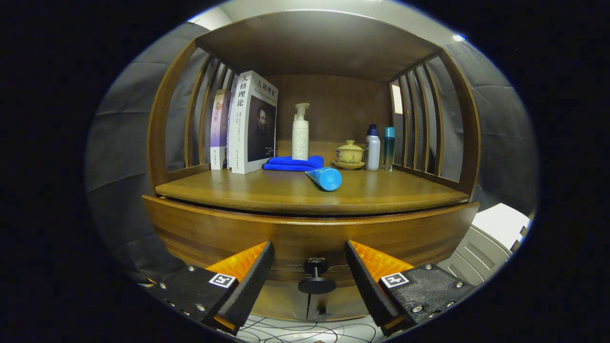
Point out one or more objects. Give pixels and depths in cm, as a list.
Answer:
- saucer [349,166]: 37.7 cm
- white pump bottle [300,133]: 37.7 cm
- folded blue cloth [291,163]: 35.6 cm
- slim teal bottle [389,147]: 39.2 cm
- blue tube [325,178]: 20.9 cm

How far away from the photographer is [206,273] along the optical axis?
0.06 metres

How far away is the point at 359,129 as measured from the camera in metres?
0.47

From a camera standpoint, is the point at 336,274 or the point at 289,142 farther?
the point at 289,142

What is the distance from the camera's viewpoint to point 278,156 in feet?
1.60

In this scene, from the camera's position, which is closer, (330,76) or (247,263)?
(247,263)

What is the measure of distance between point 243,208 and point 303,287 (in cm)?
11.5

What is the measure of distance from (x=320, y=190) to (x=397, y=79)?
19.65 inches

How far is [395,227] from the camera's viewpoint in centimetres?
14.0

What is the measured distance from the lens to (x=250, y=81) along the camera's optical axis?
0.25m

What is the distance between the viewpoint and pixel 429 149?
279 millimetres

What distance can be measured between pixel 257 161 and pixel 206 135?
0.507 feet

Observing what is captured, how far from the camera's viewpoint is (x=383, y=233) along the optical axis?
0.14 metres

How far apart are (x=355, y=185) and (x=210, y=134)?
1.161ft

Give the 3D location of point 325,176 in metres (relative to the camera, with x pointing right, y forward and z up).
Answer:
(0.022, 0.208, 0.002)

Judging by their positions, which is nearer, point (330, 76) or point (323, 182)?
point (323, 182)

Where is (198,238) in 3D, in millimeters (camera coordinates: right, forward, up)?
(-135, 142, -86)

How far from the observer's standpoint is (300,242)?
14.1 centimetres
